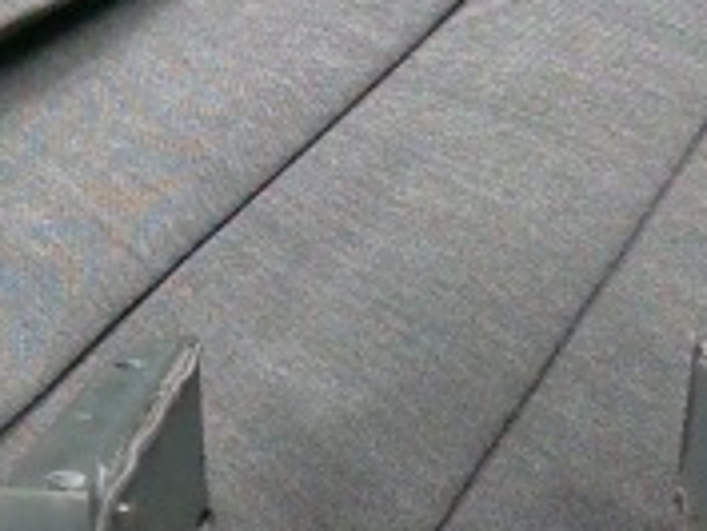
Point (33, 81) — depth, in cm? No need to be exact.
19 cm

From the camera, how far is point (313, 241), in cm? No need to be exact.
16 cm

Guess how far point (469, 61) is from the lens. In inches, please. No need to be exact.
7 in

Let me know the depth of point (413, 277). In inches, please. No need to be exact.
6 in

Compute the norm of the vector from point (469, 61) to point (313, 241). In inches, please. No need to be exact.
2 in

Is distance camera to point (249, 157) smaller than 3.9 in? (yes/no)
no

